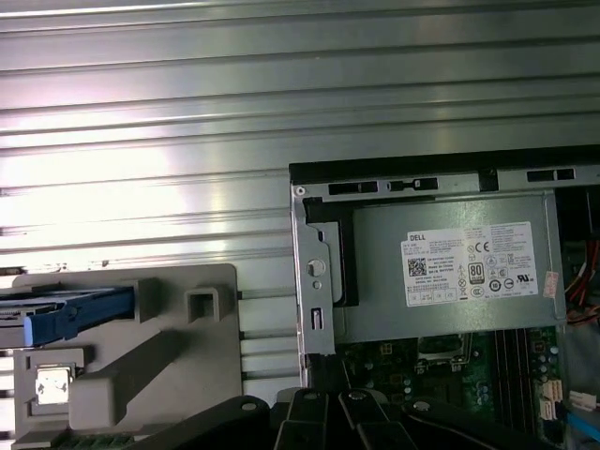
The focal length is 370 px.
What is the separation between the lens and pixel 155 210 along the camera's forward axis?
369 mm

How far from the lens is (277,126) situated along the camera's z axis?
37.5 centimetres

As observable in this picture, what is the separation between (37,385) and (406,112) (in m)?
0.442

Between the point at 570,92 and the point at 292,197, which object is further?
the point at 570,92

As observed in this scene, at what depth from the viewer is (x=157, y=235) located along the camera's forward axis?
36.8cm

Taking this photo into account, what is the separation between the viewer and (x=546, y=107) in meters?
0.382

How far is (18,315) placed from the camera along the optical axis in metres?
0.211

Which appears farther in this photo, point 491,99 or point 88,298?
point 491,99

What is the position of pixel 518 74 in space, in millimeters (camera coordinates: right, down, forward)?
(228, -162, 383)

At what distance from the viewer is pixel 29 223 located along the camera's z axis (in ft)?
1.201

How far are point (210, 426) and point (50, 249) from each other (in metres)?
0.355

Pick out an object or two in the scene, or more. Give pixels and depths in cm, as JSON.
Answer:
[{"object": "disk", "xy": [75, 314], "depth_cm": 23.8}, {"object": "case", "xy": [313, 271], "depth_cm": 19.7}, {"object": "grey fixture", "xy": [177, 281], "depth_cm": 36.1}, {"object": "ribbed tabletop", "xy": [187, 113], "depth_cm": 37.4}]

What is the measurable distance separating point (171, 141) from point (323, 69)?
17.1 centimetres

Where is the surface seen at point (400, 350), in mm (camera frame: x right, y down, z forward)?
(94, 113, 346)

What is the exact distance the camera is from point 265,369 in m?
0.363

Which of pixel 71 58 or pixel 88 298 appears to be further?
pixel 71 58

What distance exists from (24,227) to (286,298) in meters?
0.271

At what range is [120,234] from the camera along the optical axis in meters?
0.367
